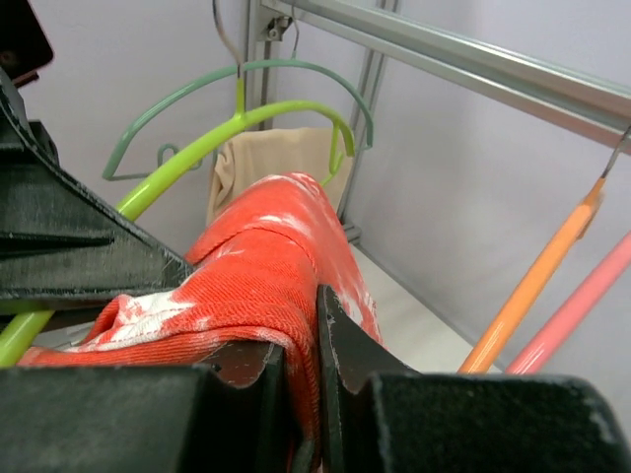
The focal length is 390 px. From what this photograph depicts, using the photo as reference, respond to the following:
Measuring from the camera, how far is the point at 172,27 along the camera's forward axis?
0.462 metres

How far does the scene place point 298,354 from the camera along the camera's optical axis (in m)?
0.085

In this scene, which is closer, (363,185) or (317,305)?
(317,305)

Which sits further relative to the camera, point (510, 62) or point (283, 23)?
point (283, 23)

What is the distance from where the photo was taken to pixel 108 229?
14.8cm

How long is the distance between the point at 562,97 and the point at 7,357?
32.4 cm

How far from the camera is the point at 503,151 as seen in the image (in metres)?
0.590

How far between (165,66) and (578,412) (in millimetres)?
551

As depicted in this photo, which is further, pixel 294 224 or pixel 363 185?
pixel 363 185

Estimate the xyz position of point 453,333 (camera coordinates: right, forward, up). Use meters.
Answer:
(0.262, 0.732, -0.178)

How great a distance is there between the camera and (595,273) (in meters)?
0.223

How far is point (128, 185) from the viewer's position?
1.808ft

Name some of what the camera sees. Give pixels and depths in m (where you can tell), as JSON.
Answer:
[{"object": "trousers", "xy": [266, 266], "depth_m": 0.120}, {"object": "lime hanger", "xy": [186, 158]}]

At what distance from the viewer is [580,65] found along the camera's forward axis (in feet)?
1.587

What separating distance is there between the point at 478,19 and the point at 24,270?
63.9 cm

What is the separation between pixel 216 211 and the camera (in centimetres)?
47.9

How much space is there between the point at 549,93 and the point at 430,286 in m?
0.572

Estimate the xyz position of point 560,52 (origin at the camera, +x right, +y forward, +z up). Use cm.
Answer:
(31.8, 49.6, 24.3)
